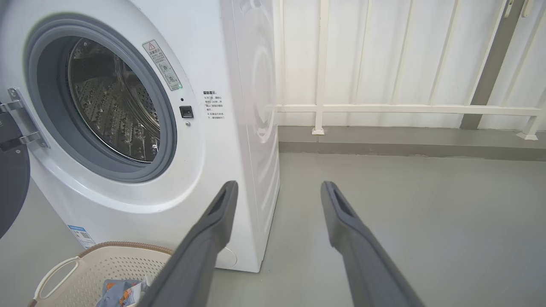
Q1. Find which of the point at (228, 164) and the point at (390, 90) lies farther from the camera.
A1. The point at (390, 90)

Q2. Of the white railing at (405, 108) and the point at (309, 263), which is a longer way from the camera?
A2. The white railing at (405, 108)

Q3. depth of the point at (474, 54)
I need it in mm. No need to be exact.
A3. Approximately 946 millimetres

Q4. Looking at this photo, what's the depth of the point at (394, 103) in mm? No need to be exact.
A4. Approximately 1077 millimetres

Q5. For this image, determine the depth of the point at (262, 108). I need it in mm. No need to be exact.
A5. Approximately 506 millimetres

Q6. I want to know how far the point at (293, 280) is from the camera. I need it in mm. No need to be exact.
A6. Approximately 541 millimetres

